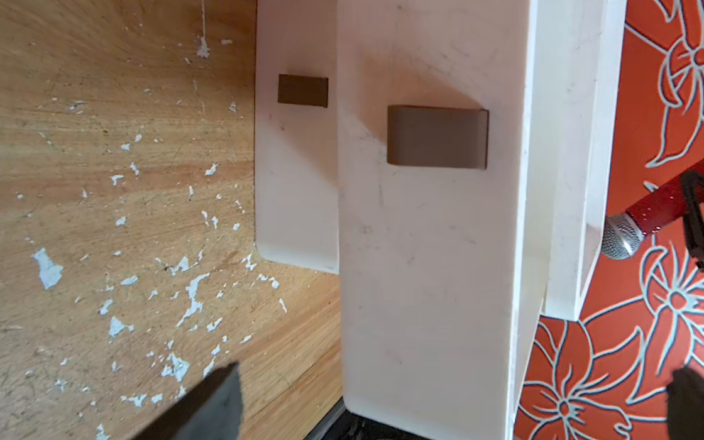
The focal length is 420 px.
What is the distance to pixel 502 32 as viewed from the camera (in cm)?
13.1

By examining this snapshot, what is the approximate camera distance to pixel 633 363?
72.2 cm

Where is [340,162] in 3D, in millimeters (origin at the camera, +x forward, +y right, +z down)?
(175, -3, -23)

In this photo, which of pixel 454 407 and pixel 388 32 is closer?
pixel 388 32

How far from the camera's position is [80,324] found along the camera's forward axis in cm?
26.8

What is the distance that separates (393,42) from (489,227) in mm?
74

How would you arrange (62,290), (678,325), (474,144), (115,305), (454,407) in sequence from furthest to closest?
1. (678,325)
2. (115,305)
3. (62,290)
4. (454,407)
5. (474,144)

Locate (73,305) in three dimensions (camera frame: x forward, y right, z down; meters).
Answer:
(0.263, -0.137, 0.037)

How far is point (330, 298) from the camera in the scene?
495mm

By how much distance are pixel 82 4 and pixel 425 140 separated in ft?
0.628

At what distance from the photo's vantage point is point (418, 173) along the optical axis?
0.160m

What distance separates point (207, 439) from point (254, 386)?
323 millimetres

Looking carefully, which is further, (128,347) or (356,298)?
(128,347)

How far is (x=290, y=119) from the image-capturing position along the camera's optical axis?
1.066 ft

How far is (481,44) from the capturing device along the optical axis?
13.5 cm

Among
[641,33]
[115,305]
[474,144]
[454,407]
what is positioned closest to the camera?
[474,144]

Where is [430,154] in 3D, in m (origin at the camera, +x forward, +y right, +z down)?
(0.148, 0.029, -0.022)

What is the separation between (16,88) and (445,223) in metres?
0.198

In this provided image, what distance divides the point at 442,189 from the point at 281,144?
0.201 metres

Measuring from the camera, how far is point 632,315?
71.1 centimetres

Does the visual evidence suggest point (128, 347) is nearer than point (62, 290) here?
No

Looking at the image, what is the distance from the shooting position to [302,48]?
309 mm

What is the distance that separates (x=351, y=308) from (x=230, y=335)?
203 mm
